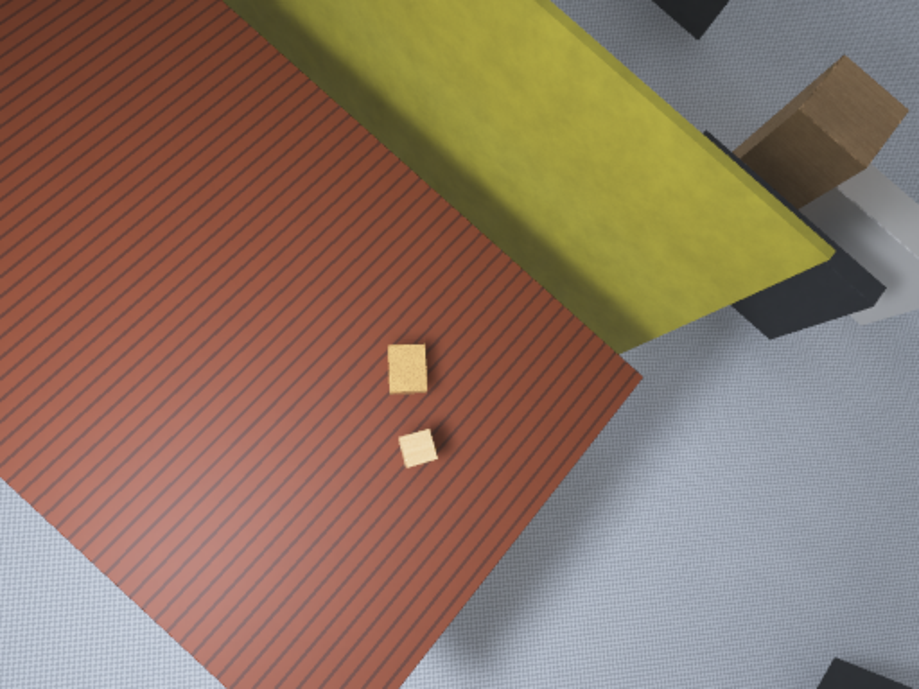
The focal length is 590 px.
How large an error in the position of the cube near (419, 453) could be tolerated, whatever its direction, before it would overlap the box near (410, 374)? 7.4 cm
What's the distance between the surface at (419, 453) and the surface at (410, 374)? 15.2 cm
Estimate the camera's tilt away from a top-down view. 15 deg
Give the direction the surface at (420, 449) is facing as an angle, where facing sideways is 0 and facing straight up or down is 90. 90 deg
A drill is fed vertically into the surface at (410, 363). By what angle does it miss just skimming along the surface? 90 deg
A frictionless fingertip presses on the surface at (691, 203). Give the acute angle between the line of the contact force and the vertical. 90 deg
